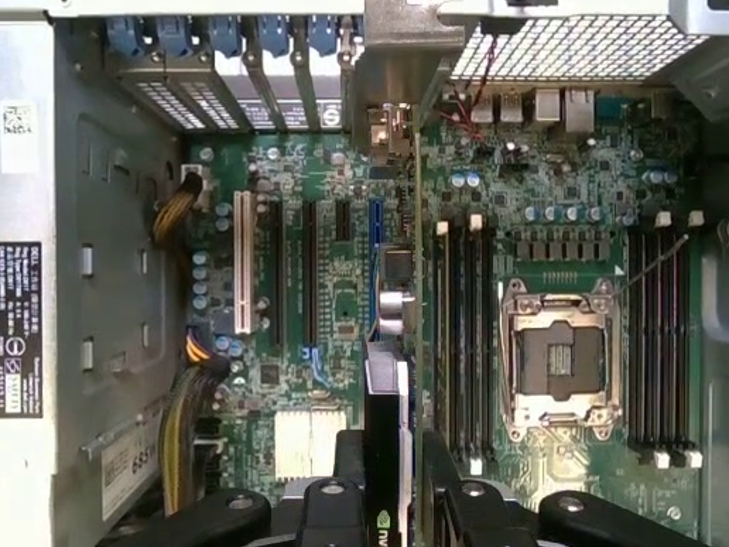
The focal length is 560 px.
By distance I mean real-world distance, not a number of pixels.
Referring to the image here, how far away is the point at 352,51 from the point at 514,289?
0.598 ft

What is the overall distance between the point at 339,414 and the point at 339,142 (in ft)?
0.55

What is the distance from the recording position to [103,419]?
241 millimetres

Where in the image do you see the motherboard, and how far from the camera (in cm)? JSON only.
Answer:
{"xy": [216, 166], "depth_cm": 34.4}

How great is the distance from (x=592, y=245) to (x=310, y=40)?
8.51 inches

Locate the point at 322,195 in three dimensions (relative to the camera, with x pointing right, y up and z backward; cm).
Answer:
(-2.6, 4.8, -34.6)

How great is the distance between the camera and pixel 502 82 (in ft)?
1.03

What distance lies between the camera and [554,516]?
10.8 centimetres

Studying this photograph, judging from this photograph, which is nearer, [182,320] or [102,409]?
[102,409]

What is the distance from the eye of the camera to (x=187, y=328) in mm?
319

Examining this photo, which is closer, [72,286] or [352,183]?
[72,286]

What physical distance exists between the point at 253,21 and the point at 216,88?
4.5 cm

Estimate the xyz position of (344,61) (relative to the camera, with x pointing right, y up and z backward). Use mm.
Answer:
(-9, 90, -238)

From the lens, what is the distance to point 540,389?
0.35m

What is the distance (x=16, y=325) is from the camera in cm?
19.9

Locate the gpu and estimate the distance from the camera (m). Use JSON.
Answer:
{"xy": [389, 400], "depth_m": 0.142}

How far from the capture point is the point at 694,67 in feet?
0.94

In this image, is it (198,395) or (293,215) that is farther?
(293,215)

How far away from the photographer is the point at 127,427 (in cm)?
26.3
